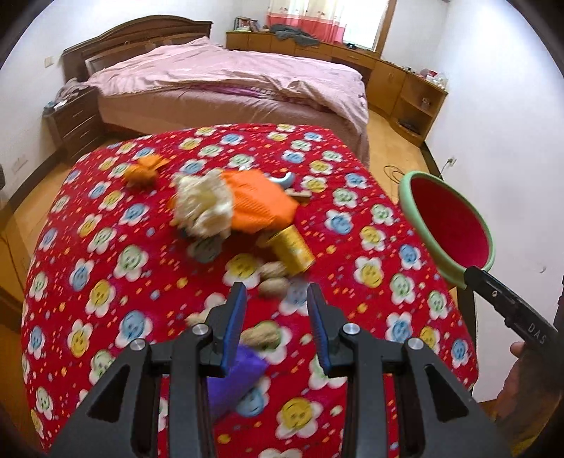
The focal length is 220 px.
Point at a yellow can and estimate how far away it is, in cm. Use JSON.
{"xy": [292, 250], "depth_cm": 19.2}
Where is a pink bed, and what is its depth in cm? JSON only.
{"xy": [225, 81], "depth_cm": 83.1}
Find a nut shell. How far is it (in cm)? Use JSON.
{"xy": [262, 336], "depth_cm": 15.8}
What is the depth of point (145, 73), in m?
0.99
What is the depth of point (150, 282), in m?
0.18
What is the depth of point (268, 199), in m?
0.21
